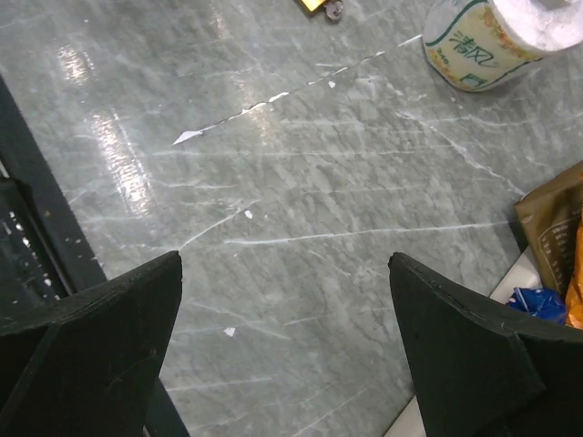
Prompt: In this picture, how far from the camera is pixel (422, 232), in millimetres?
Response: 345 millimetres

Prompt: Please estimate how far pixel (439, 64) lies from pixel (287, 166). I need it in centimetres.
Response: 17.1 centimetres

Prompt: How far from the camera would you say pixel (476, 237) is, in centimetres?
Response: 35.3 centimetres

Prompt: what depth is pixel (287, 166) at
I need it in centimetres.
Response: 32.7 centimetres

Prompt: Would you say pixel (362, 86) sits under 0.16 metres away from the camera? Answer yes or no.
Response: no

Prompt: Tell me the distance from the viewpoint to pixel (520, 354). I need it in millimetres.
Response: 61 millimetres

